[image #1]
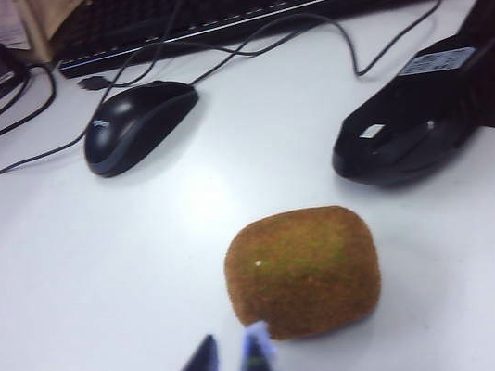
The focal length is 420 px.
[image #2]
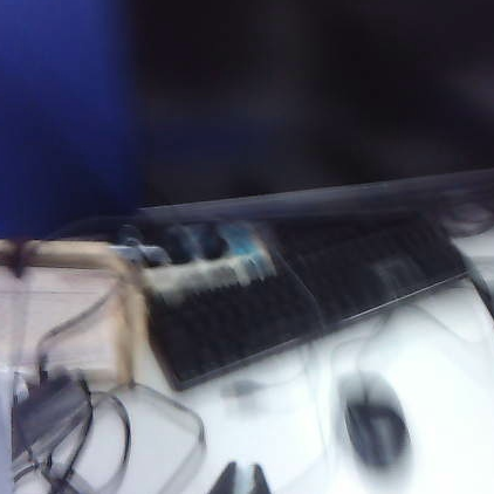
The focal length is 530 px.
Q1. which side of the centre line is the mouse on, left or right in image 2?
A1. right

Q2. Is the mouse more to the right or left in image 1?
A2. left

